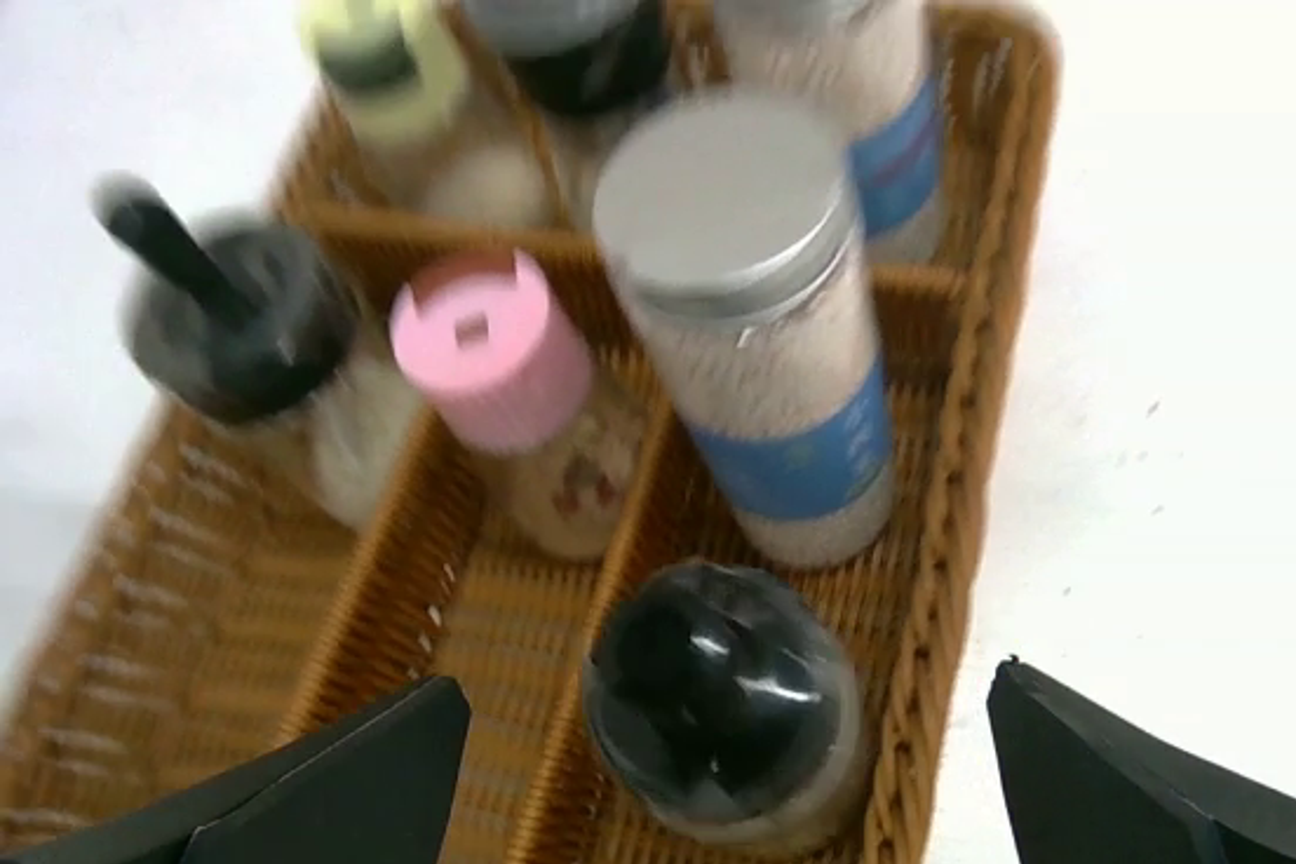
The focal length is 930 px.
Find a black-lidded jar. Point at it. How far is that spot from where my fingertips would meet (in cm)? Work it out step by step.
Where the fingertips would meet: at (724, 691), depth ≈ 14.9 cm
Black-lidded jar: at (717, 717), depth ≈ 18.8 cm
Ahead = object depth - fingertip depth = 18.8 - 14.9 = 3.9 cm
Right of the fingertips ≈ -0.3 cm
Down from the fingertips ≈ 1.0 cm
Total distance = √(ahead² + right² + down²) = √(3.9² + (-0.3)² + 1.0²) = 4.0 cm
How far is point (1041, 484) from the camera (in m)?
0.331
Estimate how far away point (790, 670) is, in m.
0.196
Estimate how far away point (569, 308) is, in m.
0.357
